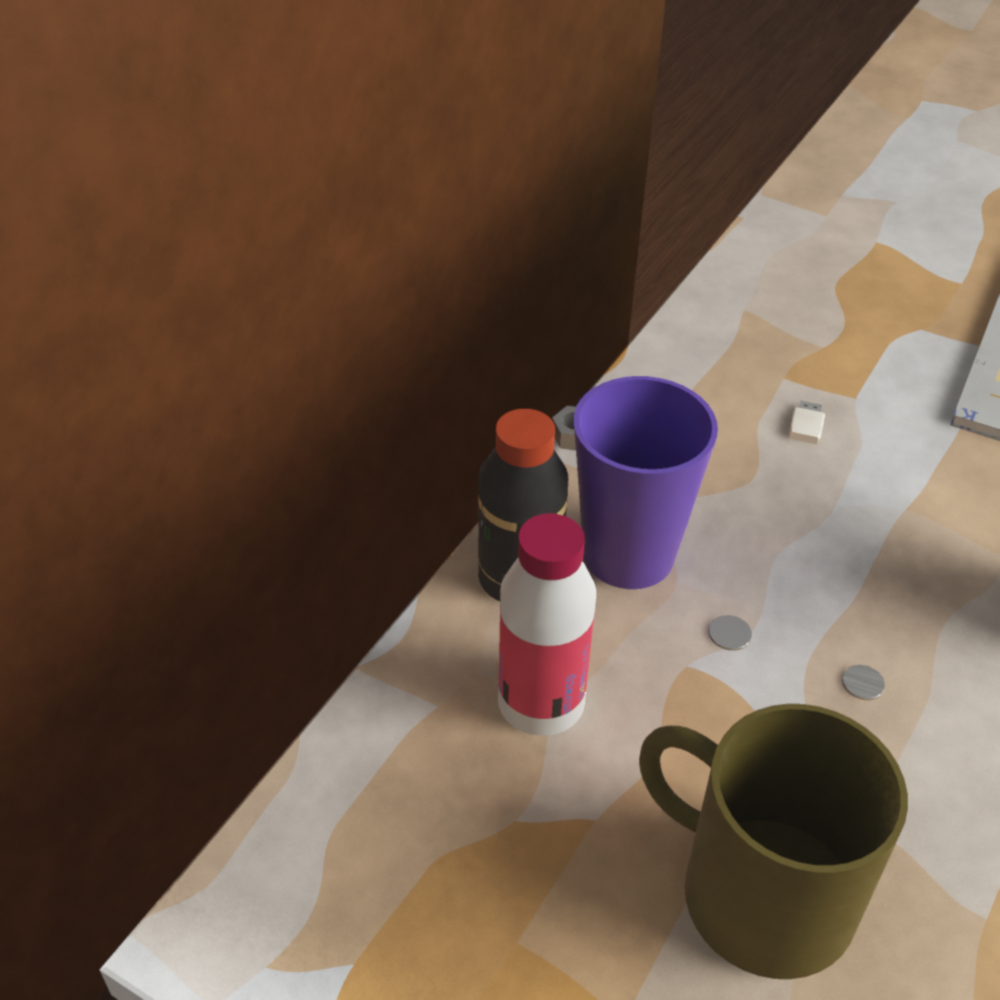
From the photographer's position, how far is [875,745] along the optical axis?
56.3cm

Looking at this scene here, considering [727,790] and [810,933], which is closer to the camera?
[810,933]

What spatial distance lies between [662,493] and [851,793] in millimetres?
176

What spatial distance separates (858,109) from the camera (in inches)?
44.19

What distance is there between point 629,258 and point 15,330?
105.8cm

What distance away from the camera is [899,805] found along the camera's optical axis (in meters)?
0.544

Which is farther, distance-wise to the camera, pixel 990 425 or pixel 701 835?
pixel 990 425

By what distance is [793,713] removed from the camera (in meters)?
0.576

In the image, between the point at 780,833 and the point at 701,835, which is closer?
the point at 701,835

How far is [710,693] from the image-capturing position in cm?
69.8

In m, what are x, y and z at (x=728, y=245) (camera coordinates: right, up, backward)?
(0.170, 0.189, -0.981)

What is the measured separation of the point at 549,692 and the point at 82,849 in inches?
24.93

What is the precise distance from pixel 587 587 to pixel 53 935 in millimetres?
742

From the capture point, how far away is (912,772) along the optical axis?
66.6cm

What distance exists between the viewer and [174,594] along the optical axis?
1089 mm

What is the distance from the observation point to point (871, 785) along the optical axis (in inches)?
22.71

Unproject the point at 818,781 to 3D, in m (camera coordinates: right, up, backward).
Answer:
(0.146, -0.129, -0.606)
